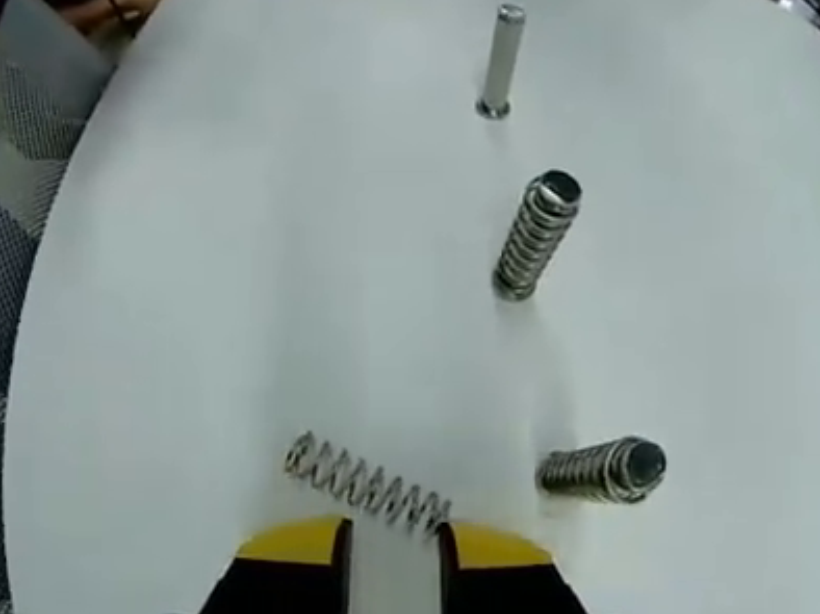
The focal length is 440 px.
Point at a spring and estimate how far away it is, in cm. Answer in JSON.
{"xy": [550, 198], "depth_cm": 10.3}
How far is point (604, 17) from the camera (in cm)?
23.1
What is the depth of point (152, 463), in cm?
13.8
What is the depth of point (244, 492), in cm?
13.5
